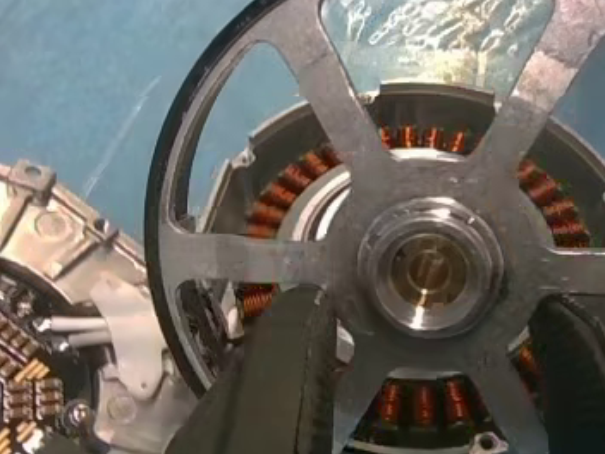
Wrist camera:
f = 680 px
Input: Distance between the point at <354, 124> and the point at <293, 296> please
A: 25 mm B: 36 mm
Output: A: 25 mm
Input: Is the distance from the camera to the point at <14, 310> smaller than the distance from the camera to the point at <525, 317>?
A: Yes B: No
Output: B: No
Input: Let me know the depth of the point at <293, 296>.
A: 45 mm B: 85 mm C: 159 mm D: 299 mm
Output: B: 85 mm
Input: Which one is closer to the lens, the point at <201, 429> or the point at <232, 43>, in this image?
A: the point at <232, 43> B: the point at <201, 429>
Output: B: the point at <201, 429>
